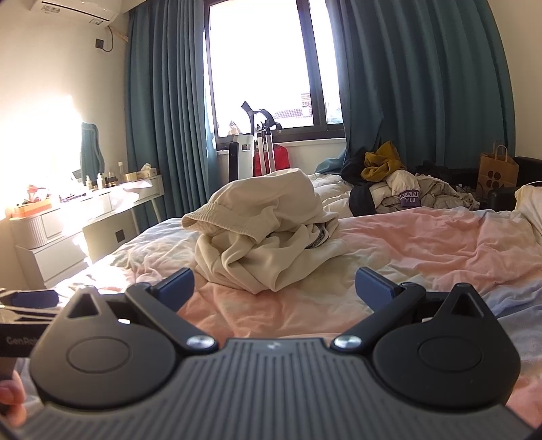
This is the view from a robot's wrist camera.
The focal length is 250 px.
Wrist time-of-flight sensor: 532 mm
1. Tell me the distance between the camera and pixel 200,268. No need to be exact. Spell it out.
Fifty-one centimetres
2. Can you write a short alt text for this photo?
A robot's gripper in front of a bed with rumpled pink sheets and a bunched-up beige cloth, with a bright window behind.
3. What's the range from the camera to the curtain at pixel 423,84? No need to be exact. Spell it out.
One hundred thirty-two centimetres
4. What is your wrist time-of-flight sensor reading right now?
My wrist time-of-flight sensor reads 532 mm.
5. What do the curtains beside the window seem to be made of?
Woven fabric
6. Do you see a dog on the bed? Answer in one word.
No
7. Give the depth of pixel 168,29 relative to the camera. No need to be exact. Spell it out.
One hundred fifty-eight centimetres
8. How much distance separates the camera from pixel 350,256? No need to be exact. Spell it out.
Fifty-one centimetres
